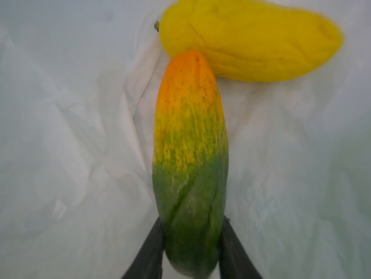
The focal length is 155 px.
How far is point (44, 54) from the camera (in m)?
0.164
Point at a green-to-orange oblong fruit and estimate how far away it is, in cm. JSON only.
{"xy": [190, 144], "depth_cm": 6.9}
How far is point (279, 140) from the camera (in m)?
0.124
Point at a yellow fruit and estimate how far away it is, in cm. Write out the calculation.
Pixel: (250, 40)
Endpoints: (161, 40), (343, 40)
Size in pixels = 343 - 161 = 182 px
True size: about 11.6 cm
Distance = focal length * true size / size in pixels = 155 * 11.6 / 182 = 9.9 cm
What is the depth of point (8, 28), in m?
0.176
